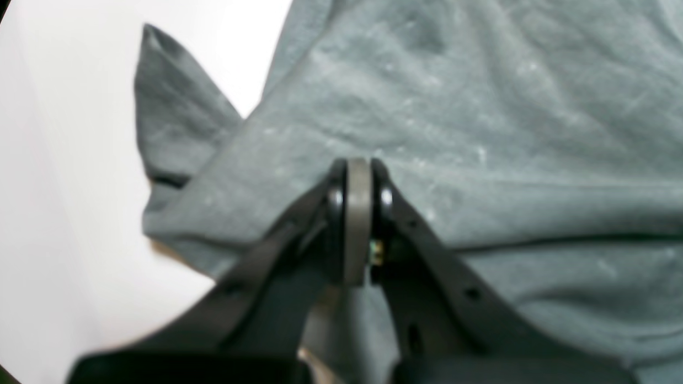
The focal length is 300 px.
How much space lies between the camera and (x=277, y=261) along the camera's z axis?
7.1 cm

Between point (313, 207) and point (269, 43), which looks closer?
point (313, 207)

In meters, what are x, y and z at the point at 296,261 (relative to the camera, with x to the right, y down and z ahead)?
(-0.012, 0.019, 0.080)

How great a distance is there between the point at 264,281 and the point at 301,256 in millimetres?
19

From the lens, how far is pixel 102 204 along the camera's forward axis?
156 mm

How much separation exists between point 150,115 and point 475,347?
0.575ft

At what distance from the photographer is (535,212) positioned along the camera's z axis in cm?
14.3

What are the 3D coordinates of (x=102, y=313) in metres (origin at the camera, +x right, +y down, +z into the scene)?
(-0.121, 0.062, 0.154)

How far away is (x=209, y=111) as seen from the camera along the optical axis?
15.7 centimetres

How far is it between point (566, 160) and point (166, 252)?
21.3 cm

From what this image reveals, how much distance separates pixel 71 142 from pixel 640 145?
29.6cm

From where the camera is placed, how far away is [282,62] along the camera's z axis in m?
0.16

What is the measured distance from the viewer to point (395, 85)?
162mm

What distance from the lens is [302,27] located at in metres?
0.16

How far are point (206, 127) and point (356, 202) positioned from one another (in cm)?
10.5

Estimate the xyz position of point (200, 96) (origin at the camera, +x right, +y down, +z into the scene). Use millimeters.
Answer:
(-71, -48, 155)

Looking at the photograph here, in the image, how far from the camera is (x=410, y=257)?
3.07 inches

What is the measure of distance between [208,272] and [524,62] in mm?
198

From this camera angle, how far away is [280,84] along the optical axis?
158mm

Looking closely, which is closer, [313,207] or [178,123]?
[313,207]

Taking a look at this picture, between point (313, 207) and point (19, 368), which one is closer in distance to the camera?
point (313, 207)
